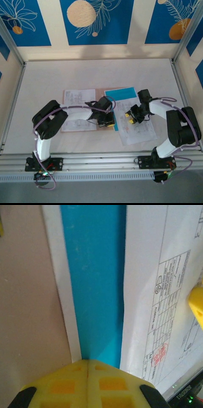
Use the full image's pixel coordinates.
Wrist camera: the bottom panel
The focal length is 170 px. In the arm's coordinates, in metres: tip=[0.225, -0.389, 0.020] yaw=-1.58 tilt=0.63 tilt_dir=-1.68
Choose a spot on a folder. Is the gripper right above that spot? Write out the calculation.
Folder: pixel (95, 289)
Going straight down, the gripper lands at: (85, 365)
Offset right in the picture ≈ 0.007 m
Offset up in the picture ≈ 0.046 m
Picture right, in the arm's axes = (cos(yaw), sin(yaw)) = (cos(-1.58), sin(-1.58)) = (-0.009, -1.000)
Picture up, in the arm's axes = (-sin(yaw), cos(yaw)) = (1.000, -0.009)
Move = offset right × picture right + offset up × picture up = 0.007 × (-0.009, -1.000) + 0.046 × (1.000, -0.009) = (0.046, -0.007) m
Goal = tip + move = (0.225, -0.389) + (0.046, -0.007) = (0.271, -0.396) m
Length of the move = √(0.046² + (-0.007)²) = 0.047 m
Lined up (within 0.02 m)? 0.047 ≥ 0.02, so no
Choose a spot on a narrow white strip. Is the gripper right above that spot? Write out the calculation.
Narrow white strip: pixel (60, 289)
Going straight down, the gripper lands at: (85, 365)
Offset right in the picture ≈ -0.010 m
Offset up in the picture ≈ 0.050 m
Picture right, in the arm's axes = (cos(yaw), sin(yaw)) = (cos(-1.58), sin(-1.58)) = (-0.009, -1.000)
Picture up, in the arm's axes = (-sin(yaw), cos(yaw)) = (1.000, -0.009)
Move = offset right × picture right + offset up × picture up = -0.010 × (-0.009, -1.000) + 0.050 × (1.000, -0.009) = (0.050, 0.010) m
Goal = tip + move = (0.225, -0.389) + (0.050, 0.010) = (0.275, -0.379) m
Length of the move = √(0.050² + 0.010²) = 0.051 m
Lined up (within 0.02 m)? 0.051 ≥ 0.02, so no
